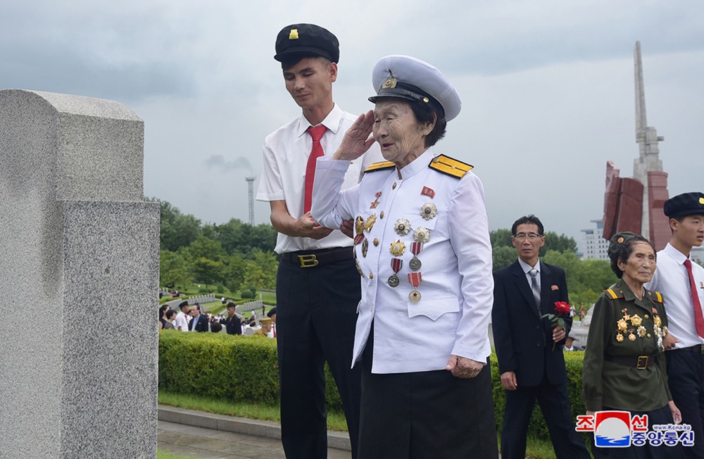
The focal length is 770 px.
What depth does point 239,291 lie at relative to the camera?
218 feet

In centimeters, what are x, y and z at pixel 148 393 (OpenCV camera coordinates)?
(-97, 78, 367)

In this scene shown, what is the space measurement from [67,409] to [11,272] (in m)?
0.77

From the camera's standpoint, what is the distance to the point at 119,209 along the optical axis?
3.57 metres

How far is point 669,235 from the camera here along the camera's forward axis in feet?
74.4

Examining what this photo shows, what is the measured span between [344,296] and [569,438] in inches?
118

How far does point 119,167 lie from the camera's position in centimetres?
363

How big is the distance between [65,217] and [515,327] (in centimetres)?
393

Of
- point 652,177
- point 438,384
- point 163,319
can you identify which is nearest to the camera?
point 438,384

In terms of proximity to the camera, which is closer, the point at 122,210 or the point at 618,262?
the point at 122,210

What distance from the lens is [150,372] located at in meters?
3.68

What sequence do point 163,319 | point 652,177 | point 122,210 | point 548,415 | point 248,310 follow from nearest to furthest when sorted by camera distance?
point 122,210, point 548,415, point 163,319, point 652,177, point 248,310

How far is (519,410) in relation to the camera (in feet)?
20.0

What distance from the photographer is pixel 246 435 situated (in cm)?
834

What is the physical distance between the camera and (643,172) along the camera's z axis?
27703mm

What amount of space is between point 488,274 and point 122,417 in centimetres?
184

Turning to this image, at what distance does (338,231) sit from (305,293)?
36cm

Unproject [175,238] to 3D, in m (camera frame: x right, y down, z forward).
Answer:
(-18.06, 0.90, 78.69)

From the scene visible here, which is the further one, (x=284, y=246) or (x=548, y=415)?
(x=548, y=415)

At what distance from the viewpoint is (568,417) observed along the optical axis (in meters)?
6.00

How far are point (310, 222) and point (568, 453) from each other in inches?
134

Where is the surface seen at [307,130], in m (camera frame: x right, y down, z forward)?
(-0.24, -0.53, 4.14)

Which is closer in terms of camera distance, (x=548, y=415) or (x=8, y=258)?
(x=8, y=258)
